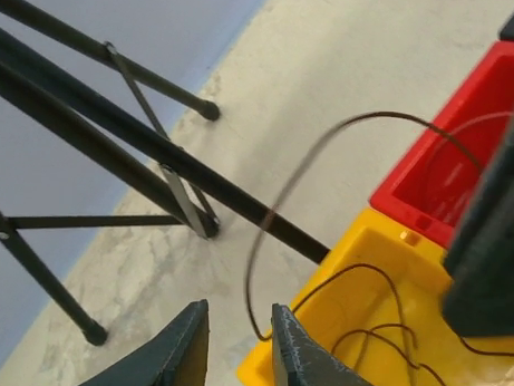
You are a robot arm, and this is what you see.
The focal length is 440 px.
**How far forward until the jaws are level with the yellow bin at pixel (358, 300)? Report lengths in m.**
About 0.074 m along the axis.

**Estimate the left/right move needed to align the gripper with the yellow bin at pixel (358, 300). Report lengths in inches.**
Something like 2.7 in right.

